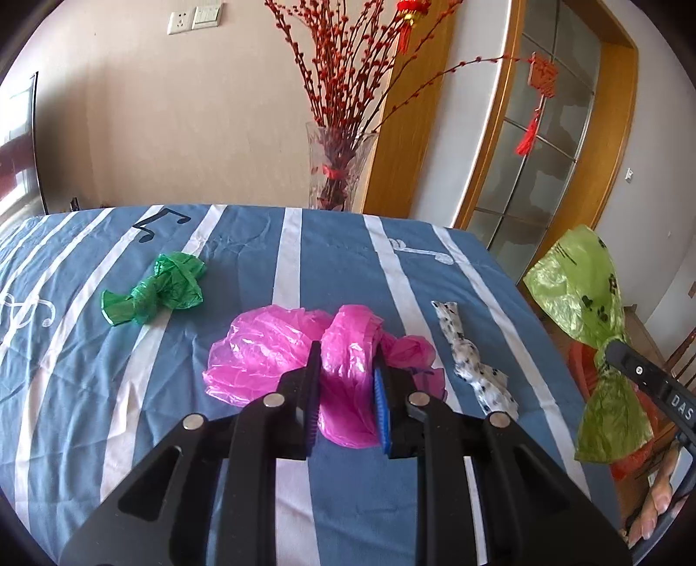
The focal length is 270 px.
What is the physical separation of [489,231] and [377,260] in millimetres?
1302

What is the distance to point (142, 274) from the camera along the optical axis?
25.5cm

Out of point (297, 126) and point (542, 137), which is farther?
point (542, 137)

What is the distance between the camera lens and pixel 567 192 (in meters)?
1.17

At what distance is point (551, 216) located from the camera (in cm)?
131.9

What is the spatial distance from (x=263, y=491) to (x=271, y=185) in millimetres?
846

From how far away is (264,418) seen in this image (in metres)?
0.07

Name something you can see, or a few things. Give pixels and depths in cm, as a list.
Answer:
- crumpled pink plastic bag (270, 348): 11.1 cm
- knotted dark green bag (161, 288): 22.6 cm
- white black-spotted bag (474, 366): 22.1 cm
- striped blue tablecloth (244, 244): 33.5 cm

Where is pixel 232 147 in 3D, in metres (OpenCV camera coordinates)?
(-0.341, -0.412, 0.676)

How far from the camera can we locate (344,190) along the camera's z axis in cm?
49.7

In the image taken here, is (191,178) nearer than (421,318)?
No

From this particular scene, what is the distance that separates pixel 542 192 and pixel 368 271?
60.36 inches

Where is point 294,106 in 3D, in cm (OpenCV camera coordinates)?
(-14.7, -50.5, 63.0)

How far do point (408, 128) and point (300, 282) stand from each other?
2.142 feet

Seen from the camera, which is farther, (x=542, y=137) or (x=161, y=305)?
(x=542, y=137)

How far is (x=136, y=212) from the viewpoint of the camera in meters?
0.37

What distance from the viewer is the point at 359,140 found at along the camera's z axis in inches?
16.90

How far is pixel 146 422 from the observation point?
0.14 metres
